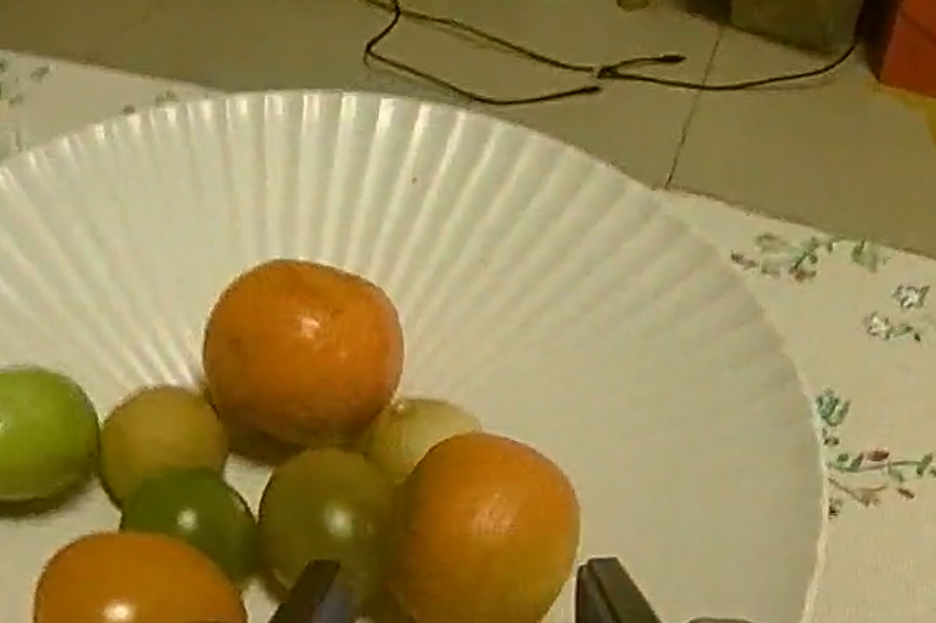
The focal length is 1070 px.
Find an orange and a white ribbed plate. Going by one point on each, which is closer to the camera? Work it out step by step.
Orange: pixel (300, 344), depth ≈ 21.3 cm
White ribbed plate: pixel (555, 300), depth ≈ 24.6 cm
Depths: 21.3 < 24.6
Answer: orange
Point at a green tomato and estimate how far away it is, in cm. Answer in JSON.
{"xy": [22, 428], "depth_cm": 19.1}
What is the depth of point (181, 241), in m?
0.256
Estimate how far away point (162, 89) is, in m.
0.346
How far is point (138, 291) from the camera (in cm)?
24.9
